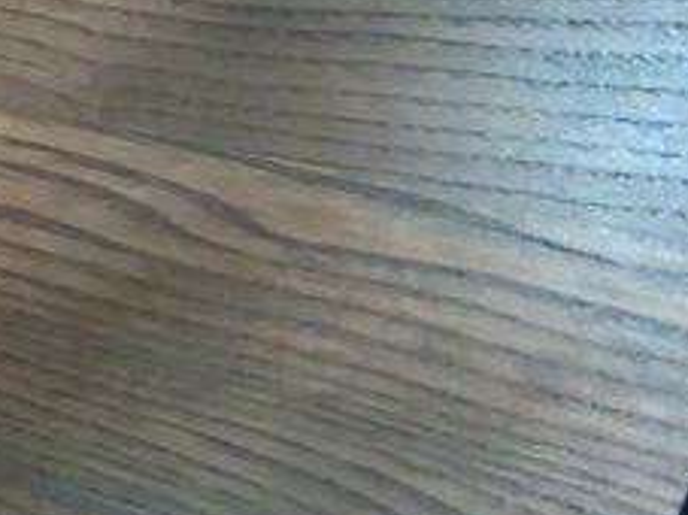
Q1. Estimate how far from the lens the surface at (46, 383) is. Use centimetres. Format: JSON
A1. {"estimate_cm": 20.2}

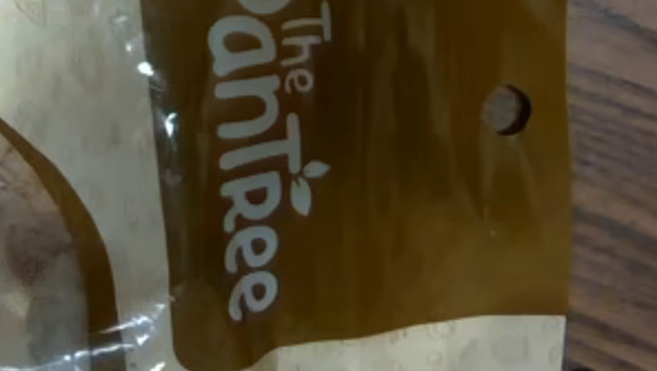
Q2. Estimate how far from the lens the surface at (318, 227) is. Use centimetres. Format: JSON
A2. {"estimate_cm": 10.7}

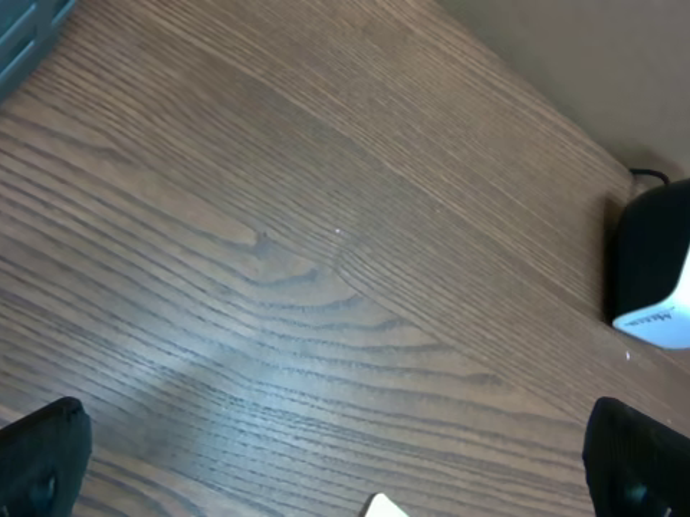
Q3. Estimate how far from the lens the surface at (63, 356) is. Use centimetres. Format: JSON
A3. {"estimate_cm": 19.5}

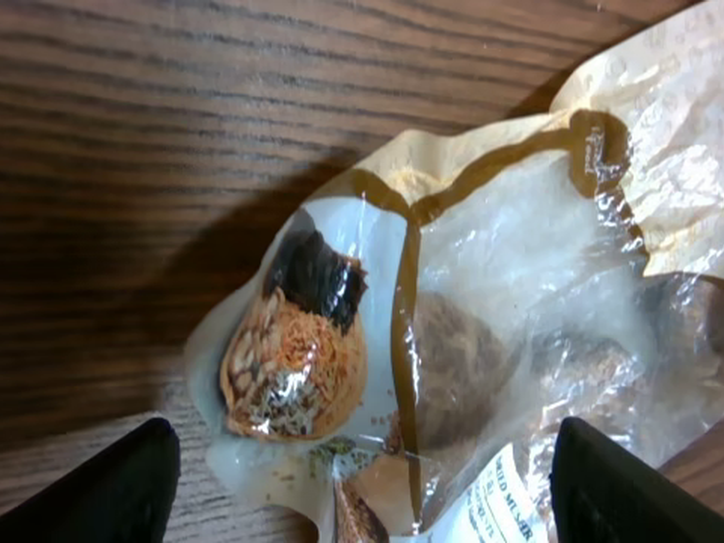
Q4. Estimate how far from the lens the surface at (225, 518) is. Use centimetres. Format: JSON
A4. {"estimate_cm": 11.9}

